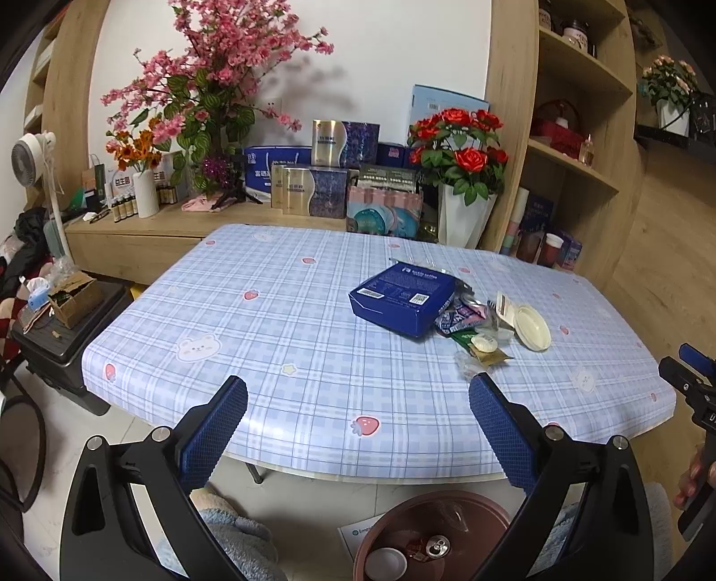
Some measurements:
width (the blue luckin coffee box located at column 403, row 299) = 13.3 centimeters
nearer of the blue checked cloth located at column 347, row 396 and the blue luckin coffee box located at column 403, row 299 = The blue checked cloth
